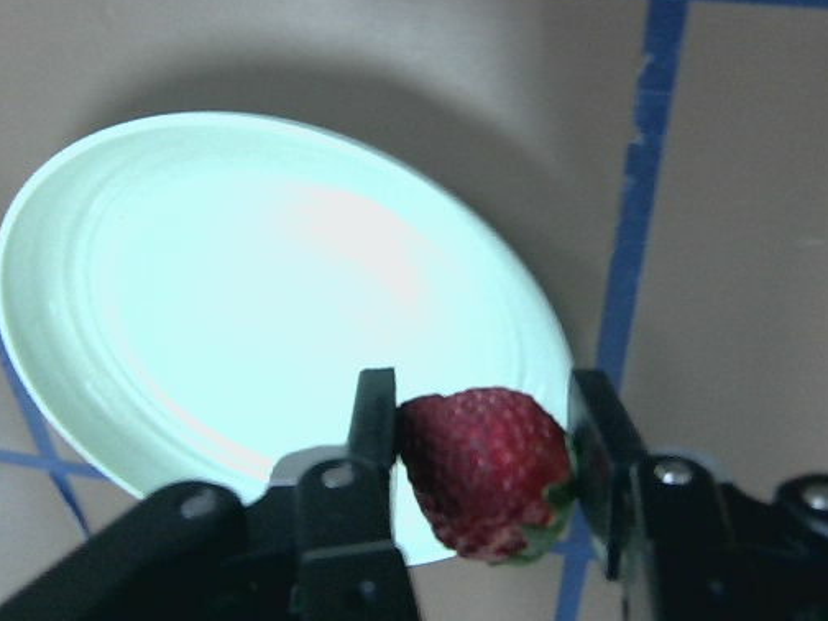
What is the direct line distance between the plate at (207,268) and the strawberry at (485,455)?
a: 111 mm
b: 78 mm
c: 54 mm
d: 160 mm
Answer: d
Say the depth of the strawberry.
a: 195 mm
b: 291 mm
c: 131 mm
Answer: c
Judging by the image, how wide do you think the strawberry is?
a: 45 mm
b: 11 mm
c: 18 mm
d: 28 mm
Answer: d
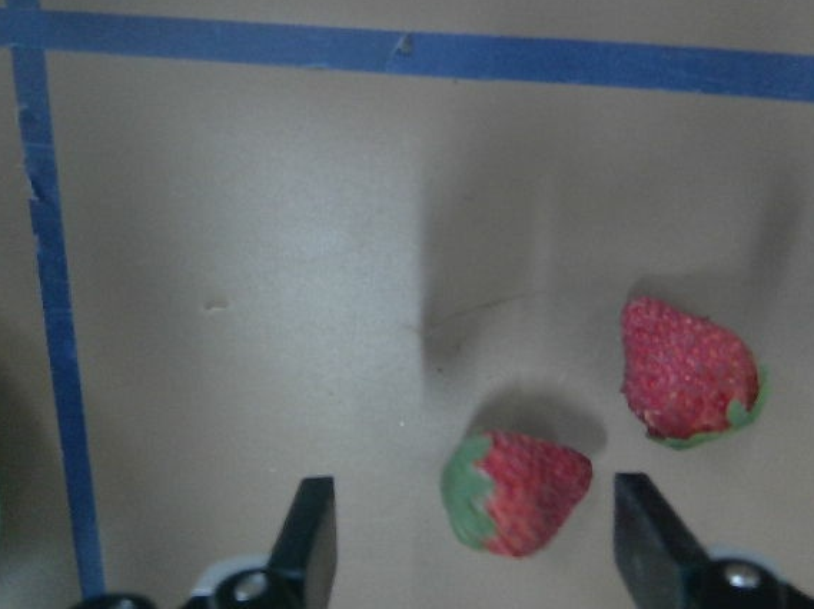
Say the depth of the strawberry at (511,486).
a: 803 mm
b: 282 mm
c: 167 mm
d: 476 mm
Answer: c
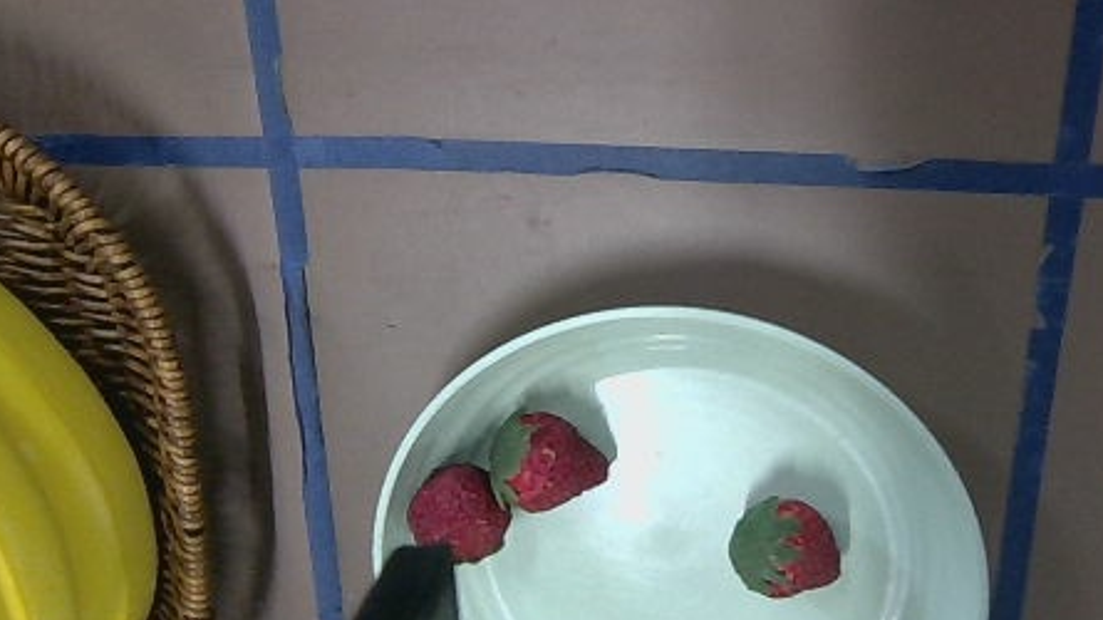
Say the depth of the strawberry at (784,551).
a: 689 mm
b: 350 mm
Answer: b
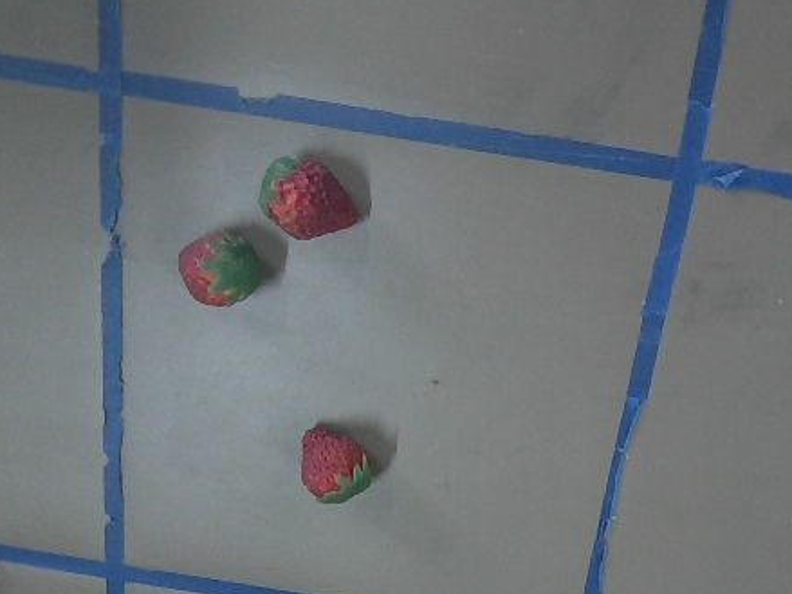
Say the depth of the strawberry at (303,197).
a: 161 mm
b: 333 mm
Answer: b
